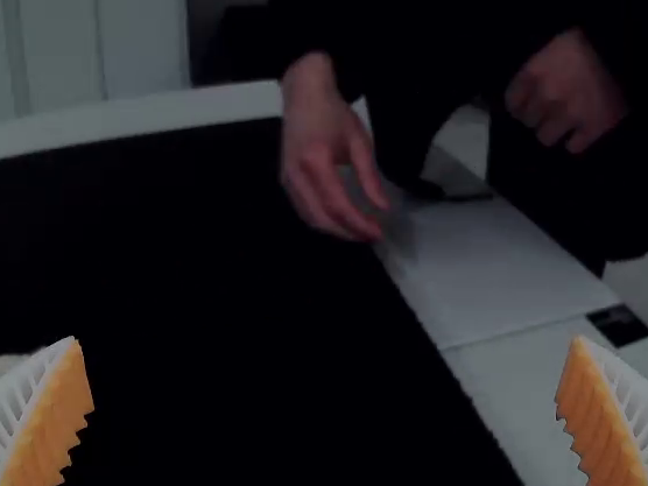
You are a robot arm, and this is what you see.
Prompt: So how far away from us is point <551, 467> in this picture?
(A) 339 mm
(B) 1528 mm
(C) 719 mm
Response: (A)

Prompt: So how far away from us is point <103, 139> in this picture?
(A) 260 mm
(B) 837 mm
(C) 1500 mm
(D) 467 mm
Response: (B)

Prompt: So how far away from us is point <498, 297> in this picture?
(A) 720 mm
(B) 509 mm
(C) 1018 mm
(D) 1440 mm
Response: (B)

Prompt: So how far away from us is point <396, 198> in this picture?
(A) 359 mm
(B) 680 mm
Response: (B)

